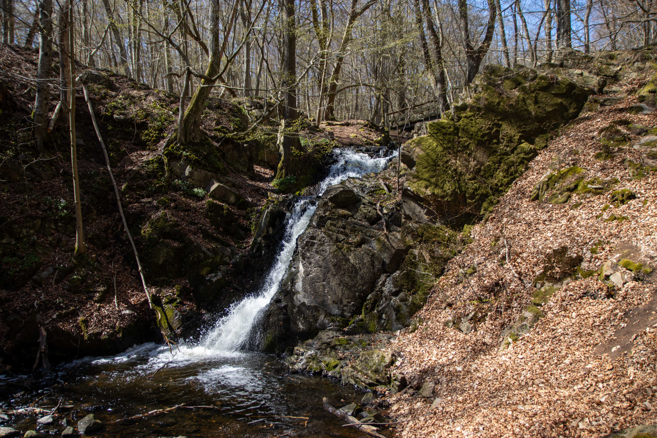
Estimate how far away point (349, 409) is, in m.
4.973
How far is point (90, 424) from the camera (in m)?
4.543
